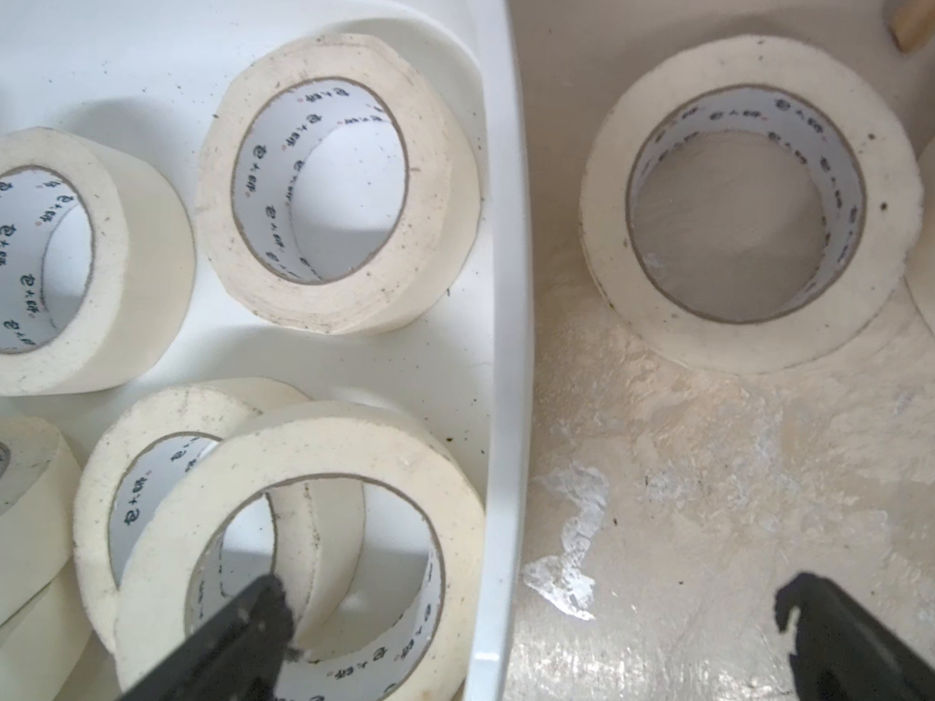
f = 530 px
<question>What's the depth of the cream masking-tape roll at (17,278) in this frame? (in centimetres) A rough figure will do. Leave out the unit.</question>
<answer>27</answer>
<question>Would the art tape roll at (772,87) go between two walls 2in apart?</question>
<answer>No.</answer>
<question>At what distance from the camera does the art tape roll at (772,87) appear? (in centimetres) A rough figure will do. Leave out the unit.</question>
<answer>19</answer>
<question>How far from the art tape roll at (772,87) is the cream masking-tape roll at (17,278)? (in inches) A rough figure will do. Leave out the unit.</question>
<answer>14</answer>
